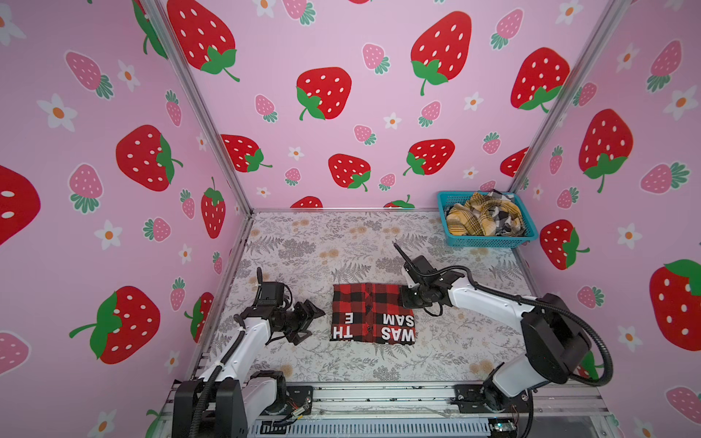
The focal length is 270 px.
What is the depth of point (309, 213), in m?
1.230
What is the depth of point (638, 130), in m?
0.669
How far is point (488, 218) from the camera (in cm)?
107.0
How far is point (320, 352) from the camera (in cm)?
84.3
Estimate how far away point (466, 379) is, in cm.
79.4
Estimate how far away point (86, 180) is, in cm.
53.6
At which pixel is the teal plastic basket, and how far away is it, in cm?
(445, 199), 117.4 cm
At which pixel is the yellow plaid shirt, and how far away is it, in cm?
(496, 213), 107.0 cm
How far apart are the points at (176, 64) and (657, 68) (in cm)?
122.5
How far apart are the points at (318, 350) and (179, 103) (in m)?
0.874
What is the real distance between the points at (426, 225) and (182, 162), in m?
0.933
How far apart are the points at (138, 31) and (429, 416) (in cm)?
126.3
